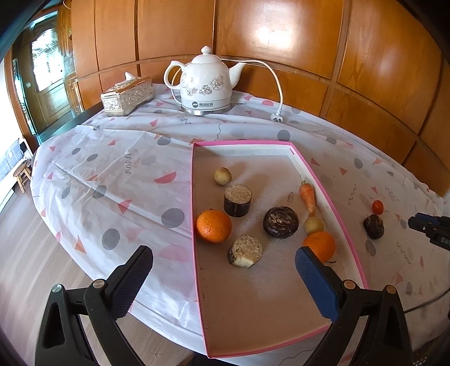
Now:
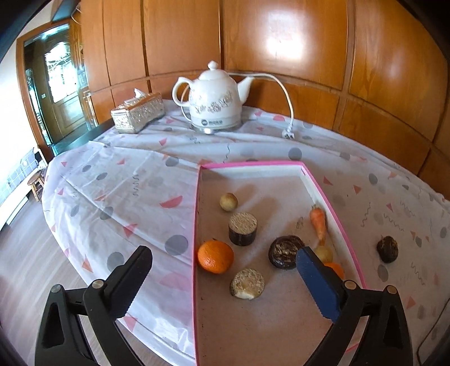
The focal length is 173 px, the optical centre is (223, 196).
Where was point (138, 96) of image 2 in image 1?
[128, 79]
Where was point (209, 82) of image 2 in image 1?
[202, 65]
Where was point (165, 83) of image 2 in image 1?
[156, 67]
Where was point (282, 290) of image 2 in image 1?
[278, 258]
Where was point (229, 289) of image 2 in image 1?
[228, 257]
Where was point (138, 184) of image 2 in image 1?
[130, 162]
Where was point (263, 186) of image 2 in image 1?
[254, 163]
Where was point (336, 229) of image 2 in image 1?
[326, 205]
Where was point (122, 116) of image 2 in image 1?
[112, 98]
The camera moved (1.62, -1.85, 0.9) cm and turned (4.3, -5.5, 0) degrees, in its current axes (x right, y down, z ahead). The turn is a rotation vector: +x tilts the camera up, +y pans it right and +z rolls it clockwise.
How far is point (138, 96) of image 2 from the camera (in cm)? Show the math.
In image 1: (128, 79)
Lens distortion: too large to triangulate
Estimated depth ≈ 48.9 cm
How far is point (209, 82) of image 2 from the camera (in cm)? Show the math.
In image 1: (202, 65)
Lens distortion: too large to triangulate
Estimated depth ≈ 37.1 cm
